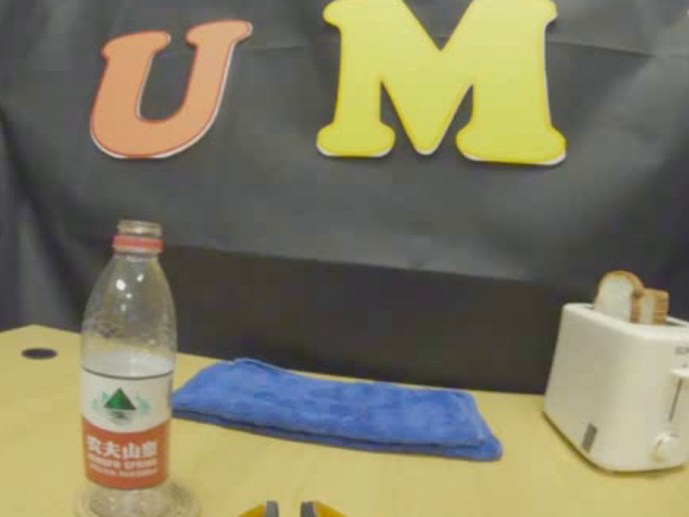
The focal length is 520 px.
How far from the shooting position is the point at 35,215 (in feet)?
2.724

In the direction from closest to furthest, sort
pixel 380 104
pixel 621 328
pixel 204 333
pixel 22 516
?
pixel 22 516, pixel 621 328, pixel 380 104, pixel 204 333

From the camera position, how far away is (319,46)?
28.90 inches

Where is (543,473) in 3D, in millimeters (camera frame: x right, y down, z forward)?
(192, 217, 420)

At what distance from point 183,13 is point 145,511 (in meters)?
0.893

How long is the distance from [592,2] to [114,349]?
2.508 ft

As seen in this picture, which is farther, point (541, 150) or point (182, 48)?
point (182, 48)

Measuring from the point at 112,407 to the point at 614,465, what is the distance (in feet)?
1.433

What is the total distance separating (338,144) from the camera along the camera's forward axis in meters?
0.721

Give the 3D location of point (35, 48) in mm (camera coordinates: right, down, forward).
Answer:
(-580, -497, 817)

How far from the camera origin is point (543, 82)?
632 millimetres

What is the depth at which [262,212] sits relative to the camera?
0.745 metres

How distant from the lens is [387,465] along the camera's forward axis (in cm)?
42.8

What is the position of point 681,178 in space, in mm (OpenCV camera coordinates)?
(445, -132, 575)

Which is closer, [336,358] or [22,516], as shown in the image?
[22,516]

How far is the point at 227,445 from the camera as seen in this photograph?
0.440 metres

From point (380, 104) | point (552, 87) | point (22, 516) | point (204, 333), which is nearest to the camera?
point (22, 516)

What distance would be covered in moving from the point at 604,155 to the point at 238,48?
0.577 m

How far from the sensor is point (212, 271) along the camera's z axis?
762mm

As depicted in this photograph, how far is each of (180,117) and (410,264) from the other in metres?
0.453

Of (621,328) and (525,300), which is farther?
(525,300)

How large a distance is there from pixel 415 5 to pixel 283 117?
0.280 meters

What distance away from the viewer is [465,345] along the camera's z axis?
671mm
